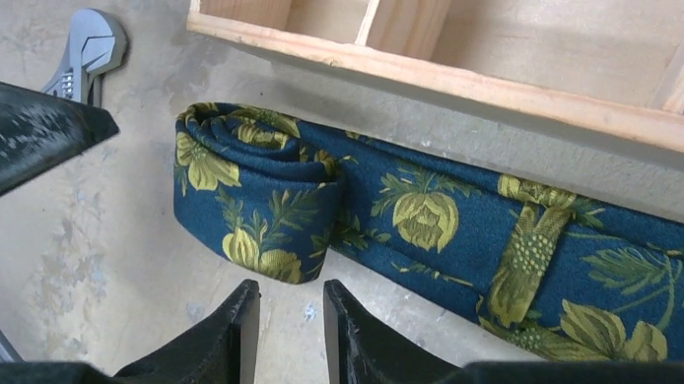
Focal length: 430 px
The forward offset of the wooden tray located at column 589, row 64 from the gripper's fingertips along the approach axis is 4.8 cm.
With respect to the fingers, the wooden tray is located on the right.
